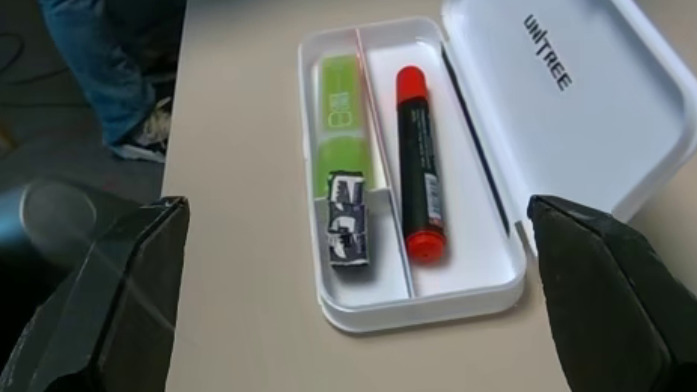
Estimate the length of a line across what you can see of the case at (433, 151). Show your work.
Physical span ≈ 15.3 cm
Opposite edges: (313, 243), (633, 2)
Span in pixels = √((633 - 313)² + (243 - 2)²) = 401 px
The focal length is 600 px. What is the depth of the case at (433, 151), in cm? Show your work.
Depth = focal length · physical span / span in pixels = 600 · 15.3 / 401 = 22.9 cm
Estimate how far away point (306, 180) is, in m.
0.288
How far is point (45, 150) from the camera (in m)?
1.389
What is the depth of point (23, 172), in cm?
135.0
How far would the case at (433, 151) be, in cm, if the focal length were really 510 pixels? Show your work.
Depth = focal length · physical span / span in pixels = 510 · 15.3 / 401 = 19.5 cm
